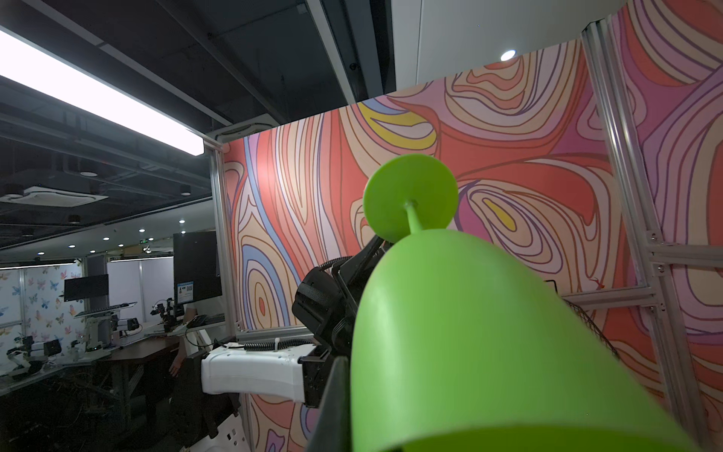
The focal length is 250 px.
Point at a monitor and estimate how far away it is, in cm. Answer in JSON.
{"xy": [197, 274], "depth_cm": 85.9}
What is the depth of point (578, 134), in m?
0.594
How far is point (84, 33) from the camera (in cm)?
162.2
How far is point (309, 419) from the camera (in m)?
0.698
